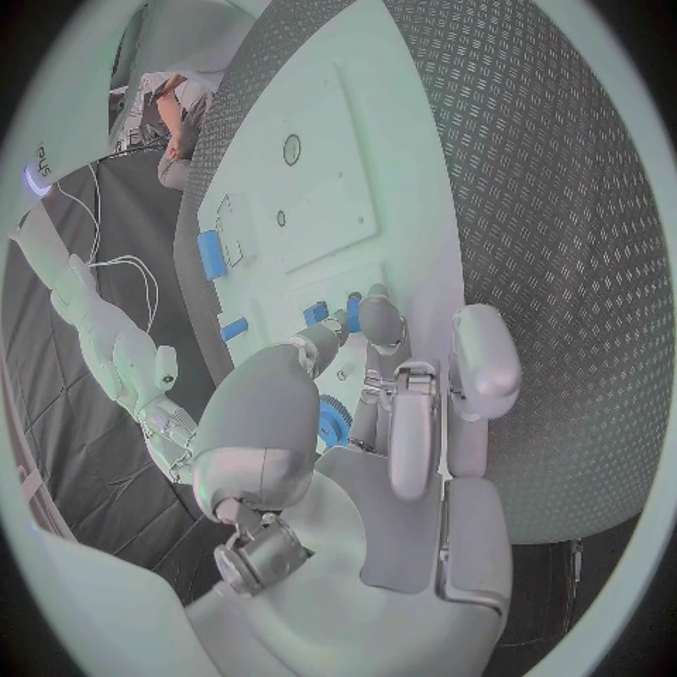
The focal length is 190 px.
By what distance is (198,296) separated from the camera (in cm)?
44.4

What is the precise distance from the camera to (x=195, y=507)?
2.389 feet

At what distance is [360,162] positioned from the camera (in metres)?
0.109

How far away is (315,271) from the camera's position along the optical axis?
166mm

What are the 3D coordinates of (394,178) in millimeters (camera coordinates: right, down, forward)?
(35, -86, 107)

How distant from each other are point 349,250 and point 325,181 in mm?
48

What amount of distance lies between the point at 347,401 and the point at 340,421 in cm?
1.9

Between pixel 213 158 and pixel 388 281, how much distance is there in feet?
1.085

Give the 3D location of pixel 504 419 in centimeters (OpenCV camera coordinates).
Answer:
(13.7, 5.4, 12.1)

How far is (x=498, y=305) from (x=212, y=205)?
15.74 inches

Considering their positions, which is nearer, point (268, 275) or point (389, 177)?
point (389, 177)

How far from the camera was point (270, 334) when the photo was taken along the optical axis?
243 millimetres

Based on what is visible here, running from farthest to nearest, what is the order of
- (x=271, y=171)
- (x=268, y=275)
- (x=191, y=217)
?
(x=191, y=217) > (x=268, y=275) > (x=271, y=171)

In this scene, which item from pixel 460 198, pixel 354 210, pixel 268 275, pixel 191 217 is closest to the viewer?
pixel 460 198

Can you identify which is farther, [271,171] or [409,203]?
[271,171]

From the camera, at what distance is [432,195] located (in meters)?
0.098

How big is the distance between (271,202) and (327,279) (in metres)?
0.092

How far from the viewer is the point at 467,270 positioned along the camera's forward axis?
0.104 meters

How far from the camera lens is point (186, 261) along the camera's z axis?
1.463ft

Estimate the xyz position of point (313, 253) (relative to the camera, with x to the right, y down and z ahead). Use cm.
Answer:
(-2.3, -5.9, 15.3)

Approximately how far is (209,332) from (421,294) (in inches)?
21.29

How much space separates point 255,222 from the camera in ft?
0.630

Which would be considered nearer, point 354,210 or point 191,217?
point 354,210
